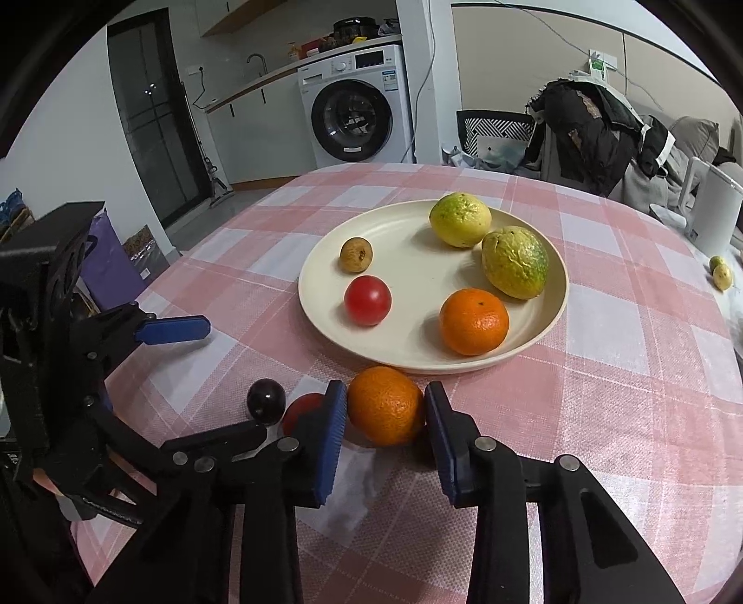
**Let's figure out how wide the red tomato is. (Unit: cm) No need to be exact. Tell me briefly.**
Around 3 cm across.

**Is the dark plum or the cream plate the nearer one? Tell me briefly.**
Going with the dark plum.

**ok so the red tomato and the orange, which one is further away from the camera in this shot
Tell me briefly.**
The farther one is the red tomato.

